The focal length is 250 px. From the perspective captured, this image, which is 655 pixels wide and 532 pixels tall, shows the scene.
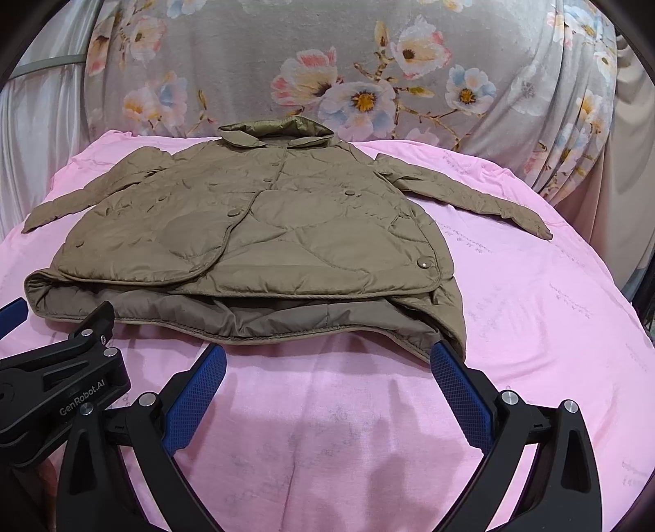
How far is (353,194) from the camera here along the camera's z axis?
31.6 centimetres

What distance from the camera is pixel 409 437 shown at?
12.2 cm

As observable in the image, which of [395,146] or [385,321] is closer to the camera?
[385,321]

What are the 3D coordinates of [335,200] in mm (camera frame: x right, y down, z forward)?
(7, -87, 285)

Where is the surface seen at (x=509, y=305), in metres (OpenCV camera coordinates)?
(0.196, 0.033, 0.222)

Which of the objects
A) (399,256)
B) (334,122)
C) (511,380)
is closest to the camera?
(511,380)

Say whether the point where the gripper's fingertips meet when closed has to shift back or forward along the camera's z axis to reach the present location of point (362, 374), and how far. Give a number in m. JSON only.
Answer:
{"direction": "forward", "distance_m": 0.026}

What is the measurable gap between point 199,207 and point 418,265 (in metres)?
0.23

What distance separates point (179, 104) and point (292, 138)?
1.366ft

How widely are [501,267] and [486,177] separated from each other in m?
0.51

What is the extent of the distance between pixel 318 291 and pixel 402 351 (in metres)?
0.07

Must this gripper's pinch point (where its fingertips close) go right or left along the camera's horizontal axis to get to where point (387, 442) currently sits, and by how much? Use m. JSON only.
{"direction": "right", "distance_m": 0.033}

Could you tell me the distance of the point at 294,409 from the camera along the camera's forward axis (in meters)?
0.13

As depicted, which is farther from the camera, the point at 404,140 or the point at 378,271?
the point at 404,140

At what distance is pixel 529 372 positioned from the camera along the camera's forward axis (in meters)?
0.16

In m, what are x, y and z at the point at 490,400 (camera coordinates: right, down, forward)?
(0.054, 0.042, 0.064)

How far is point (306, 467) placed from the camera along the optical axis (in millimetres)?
106

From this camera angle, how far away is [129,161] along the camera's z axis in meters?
0.37

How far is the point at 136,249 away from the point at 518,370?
0.34 m

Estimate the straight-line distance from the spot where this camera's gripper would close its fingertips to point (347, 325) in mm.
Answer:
19

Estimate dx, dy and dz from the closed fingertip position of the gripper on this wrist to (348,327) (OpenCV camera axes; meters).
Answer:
(0.010, -0.007, 0.013)

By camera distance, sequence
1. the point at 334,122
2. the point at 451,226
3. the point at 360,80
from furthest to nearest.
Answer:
the point at 334,122 > the point at 360,80 > the point at 451,226

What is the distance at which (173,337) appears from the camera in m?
0.16

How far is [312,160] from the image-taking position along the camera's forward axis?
0.46 meters

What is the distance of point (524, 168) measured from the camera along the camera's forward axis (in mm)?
618
